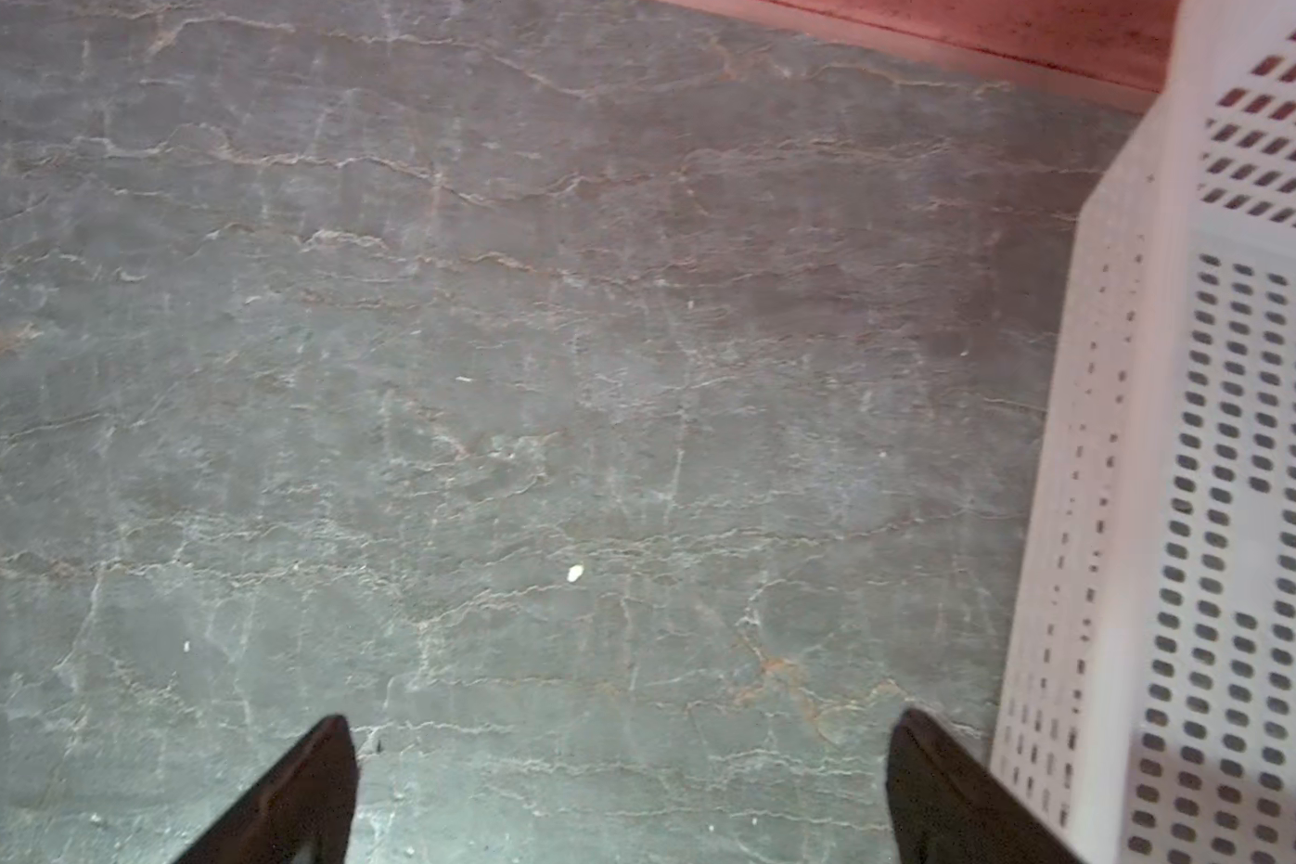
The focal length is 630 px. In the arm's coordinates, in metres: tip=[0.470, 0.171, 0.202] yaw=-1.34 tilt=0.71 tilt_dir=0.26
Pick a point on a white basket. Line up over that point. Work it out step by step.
White basket: pixel (1258, 728)
Going straight down, the gripper lands at: (617, 629)
Offset right in the picture ≈ 0.266 m
Offset up in the picture ≈ -0.039 m
Picture right, in the arm's axes = (cos(yaw), sin(yaw)) = (cos(-1.34), sin(-1.34)) = (0.229, -0.973)
Picture up, in the arm's axes = (-sin(yaw), cos(yaw)) = (0.973, 0.229)
Move = offset right * picture right + offset up * picture up = 0.266 * (0.229, -0.973) + (-0.039) * (0.973, 0.229) = (0.023, -0.268) m
New position = tip + move = (0.470, 0.171) + (0.023, -0.268) = (0.493, -0.097) m
Distance to move = sqrt(0.023^2 + (-0.268)^2) = 0.269 m
Lined up before moving (within 0.02 m)? 0.269 >= 0.02, so no
